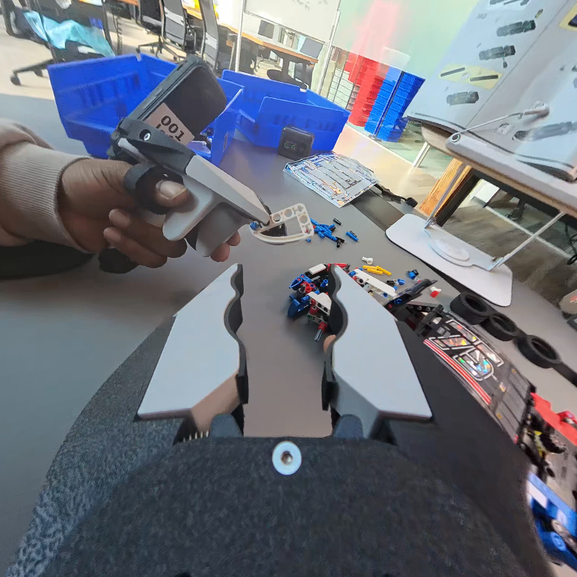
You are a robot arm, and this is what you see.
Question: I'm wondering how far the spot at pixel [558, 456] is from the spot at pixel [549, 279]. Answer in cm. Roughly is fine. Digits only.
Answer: 289

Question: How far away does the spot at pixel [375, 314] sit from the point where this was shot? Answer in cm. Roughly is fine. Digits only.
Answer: 9

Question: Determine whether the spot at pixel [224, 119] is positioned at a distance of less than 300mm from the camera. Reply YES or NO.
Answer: NO.

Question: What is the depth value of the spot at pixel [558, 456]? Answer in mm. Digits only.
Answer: 175

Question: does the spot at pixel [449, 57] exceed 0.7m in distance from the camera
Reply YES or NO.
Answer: NO.

